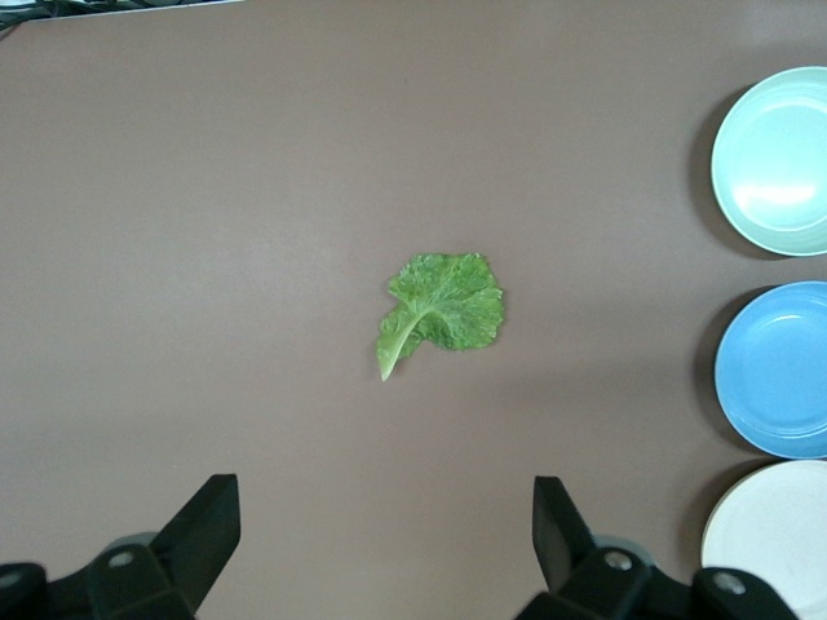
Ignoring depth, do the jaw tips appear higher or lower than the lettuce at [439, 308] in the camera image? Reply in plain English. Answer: The jaw tips are lower in the camera image.
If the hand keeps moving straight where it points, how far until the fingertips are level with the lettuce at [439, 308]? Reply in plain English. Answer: In the pointing direction, the distance still to close between the jaws and the lettuce at [439, 308] is 15.9 in.
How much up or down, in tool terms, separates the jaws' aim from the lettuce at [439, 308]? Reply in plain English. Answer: Seen from the wrist camera, the lettuce at [439, 308] sits off the gripper axis vertically, at 1.4 in up.
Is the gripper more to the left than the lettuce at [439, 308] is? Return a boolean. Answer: true
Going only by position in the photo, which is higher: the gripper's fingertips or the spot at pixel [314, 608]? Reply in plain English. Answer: In the photo, the gripper's fingertips appear higher than the spot at pixel [314, 608].
